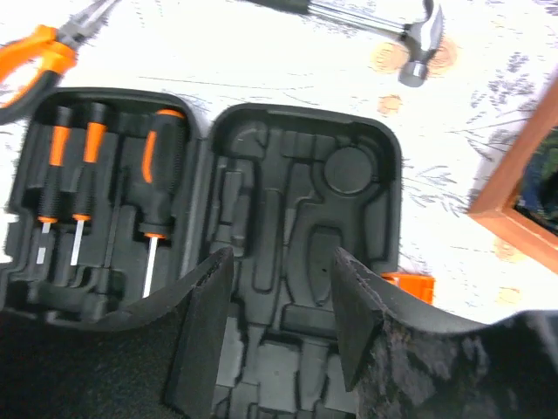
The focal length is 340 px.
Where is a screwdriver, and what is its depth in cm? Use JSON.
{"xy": [96, 127], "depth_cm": 26.9}
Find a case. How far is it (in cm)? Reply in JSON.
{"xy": [285, 183], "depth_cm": 26.5}
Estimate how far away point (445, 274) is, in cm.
26.1
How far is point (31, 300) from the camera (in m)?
0.28
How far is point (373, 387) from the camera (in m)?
0.08
